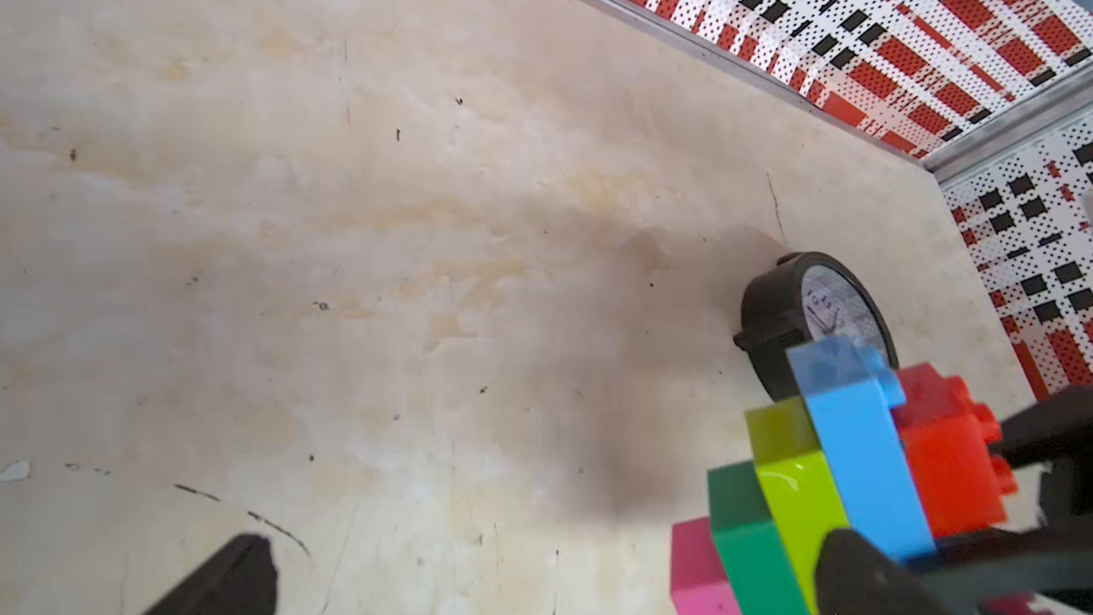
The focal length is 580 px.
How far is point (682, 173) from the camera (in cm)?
42.1
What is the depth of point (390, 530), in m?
0.214
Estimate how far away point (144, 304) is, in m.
0.203
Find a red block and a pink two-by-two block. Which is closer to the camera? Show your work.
Red block: at (948, 428), depth ≈ 15.4 cm
Pink two-by-two block: at (701, 593), depth ≈ 18.4 cm
Compare the depths: 15.4 < 18.4
Closer to the camera: red block
